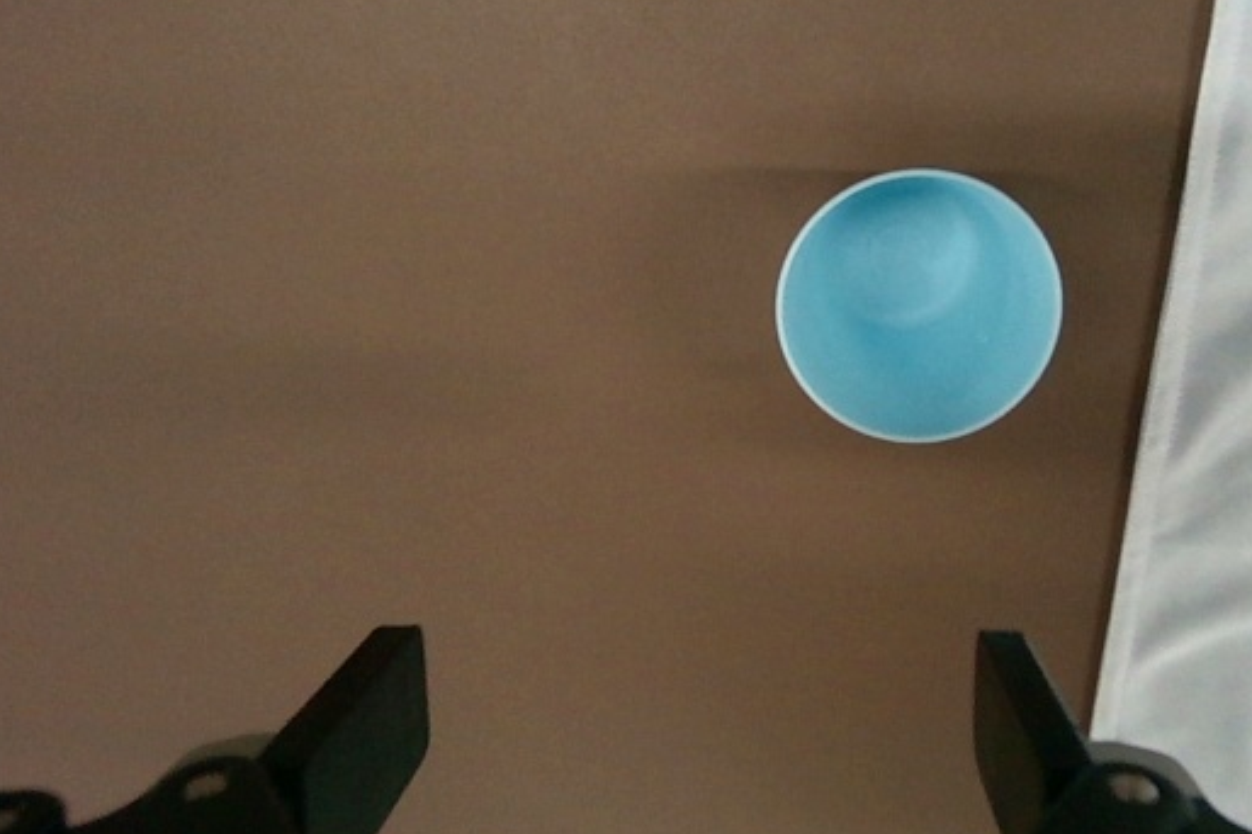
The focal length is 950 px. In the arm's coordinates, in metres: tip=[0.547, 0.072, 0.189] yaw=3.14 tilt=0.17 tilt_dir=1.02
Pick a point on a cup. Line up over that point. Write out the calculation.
Cup: pixel (922, 295)
Going straight down, the gripper lands at: (775, 379)
Error right in the picture: about 0.053 m
Error up in the picture: about 0.032 m
Picture right, in the arm's axes = (cos(yaw), sin(yaw)) = (cos(3.14), sin(3.14)) = (-1.000, 0.002)
Picture up, in the arm's axes = (-sin(yaw), cos(yaw)) = (-0.002, -1.000)
Move = error right * picture right + error up * picture up = 0.053 * (-1.000, 0.002) + 0.032 * (-0.002, -1.000) = (-0.053, -0.032) m
Target = tip + move = (0.547, 0.072) + (-0.053, -0.032) = (0.494, 0.040) m
Distance to move = sqrt((-0.053)^2 + (-0.032)^2) = 0.062 m
Lined up before the move (within 0.02 m)? 0.062 >= 0.02, so no
